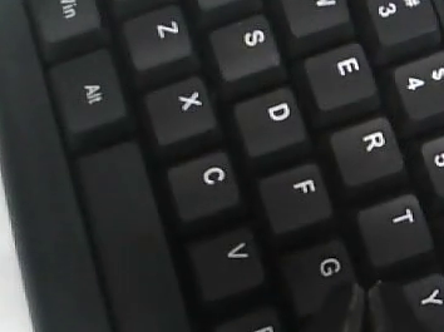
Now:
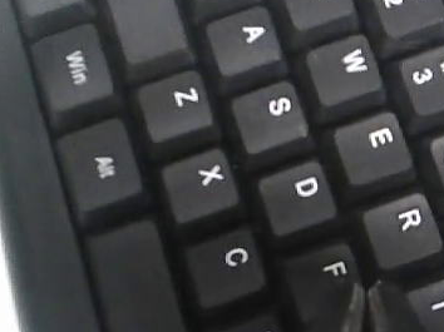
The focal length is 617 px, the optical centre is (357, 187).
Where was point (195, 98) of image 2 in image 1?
[175, 30]
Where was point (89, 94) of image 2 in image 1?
[79, 27]
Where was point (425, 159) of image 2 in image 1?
[389, 87]
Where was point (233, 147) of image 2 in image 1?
[212, 76]
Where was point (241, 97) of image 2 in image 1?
[219, 29]
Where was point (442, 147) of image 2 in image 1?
[404, 74]
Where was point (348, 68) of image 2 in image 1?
[318, 2]
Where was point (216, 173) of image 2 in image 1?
[195, 99]
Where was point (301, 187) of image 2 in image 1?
[274, 112]
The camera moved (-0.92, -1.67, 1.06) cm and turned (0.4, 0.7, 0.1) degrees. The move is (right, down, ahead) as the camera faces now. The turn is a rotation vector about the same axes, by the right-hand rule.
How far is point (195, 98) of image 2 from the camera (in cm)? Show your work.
Same point in image 1: (175, 30)
Lens distortion: small
With the camera's turn undone = (175, 30) rotated by (-0.4, -0.7, -0.1) degrees = (167, 34)
Shift in y = 34 - 98 = -64 px
Pixels from centre = 34 - 187 = -153 px
Depth = (focal length * move down - pixels from centre * move ahead) / shift = (617 * (-1.67) - (-153) * 1.06) / (-64) = (-1030.39 - (-162.18)) / (-64) = -868.21 / (-64) = 13.6 cm
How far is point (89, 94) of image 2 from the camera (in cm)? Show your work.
Same point in image 1: (79, 27)
Lens distortion: small
With the camera's turn undone = (79, 27) rotated by (-0.4, -0.7, -0.1) degrees = (70, 31)
Shift in y = 31 - 94 = -63 px
Pixels from centre = 31 - 187 = -156 px
Depth = (focal length * move down - pixels from centre * move ahead) / shift = (617 * (-1.67) - (-156) * 1.06) / (-63) = (-1030.39 - (-165.36)) / (-63) = -865.03 / (-63) = 13.7 cm
